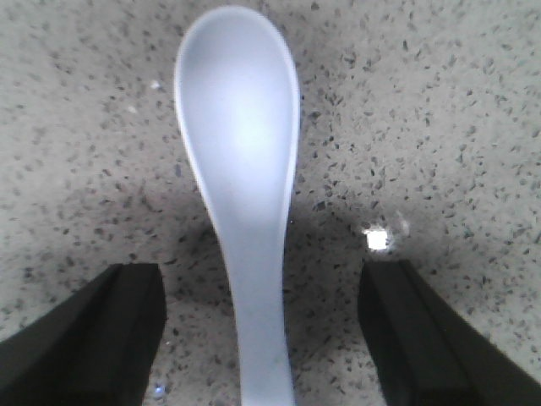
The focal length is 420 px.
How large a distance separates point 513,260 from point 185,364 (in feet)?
0.401

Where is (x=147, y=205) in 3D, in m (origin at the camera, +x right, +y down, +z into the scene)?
(-0.040, 0.007, 0.147)

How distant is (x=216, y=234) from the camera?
146mm

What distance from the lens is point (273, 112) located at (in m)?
0.128

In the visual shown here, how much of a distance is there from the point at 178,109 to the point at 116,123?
28mm

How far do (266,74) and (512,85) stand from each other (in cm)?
8.9

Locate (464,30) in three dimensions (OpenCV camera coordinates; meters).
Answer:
(0.071, -0.055, 0.146)

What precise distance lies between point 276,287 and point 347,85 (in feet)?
0.240

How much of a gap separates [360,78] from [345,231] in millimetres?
54

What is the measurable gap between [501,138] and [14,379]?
0.155 meters

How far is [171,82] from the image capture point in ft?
0.475

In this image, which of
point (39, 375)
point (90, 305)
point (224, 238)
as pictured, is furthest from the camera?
point (224, 238)

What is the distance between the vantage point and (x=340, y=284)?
149 mm

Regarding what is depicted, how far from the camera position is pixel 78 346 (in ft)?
0.258

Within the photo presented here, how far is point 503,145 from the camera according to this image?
0.485 ft

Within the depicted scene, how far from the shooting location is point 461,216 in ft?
0.488

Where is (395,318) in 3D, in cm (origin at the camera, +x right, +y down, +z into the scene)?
(2.7, 2.7, 8.5)

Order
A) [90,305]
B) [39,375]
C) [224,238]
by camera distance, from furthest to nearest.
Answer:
[224,238]
[90,305]
[39,375]

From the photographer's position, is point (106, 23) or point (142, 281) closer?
point (142, 281)

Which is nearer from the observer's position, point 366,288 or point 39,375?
point 39,375

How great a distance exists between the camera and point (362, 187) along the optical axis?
0.148 metres

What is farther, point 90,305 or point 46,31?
point 46,31

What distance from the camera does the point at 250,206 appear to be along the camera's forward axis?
130 millimetres
